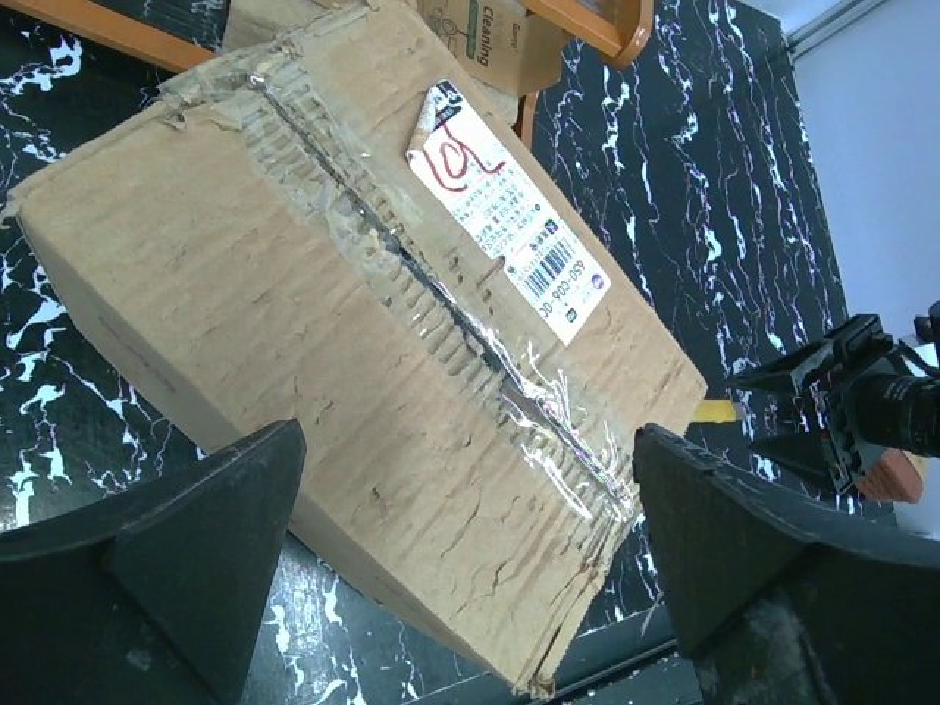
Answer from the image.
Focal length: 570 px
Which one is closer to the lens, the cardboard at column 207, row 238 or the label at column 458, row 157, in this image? cardboard
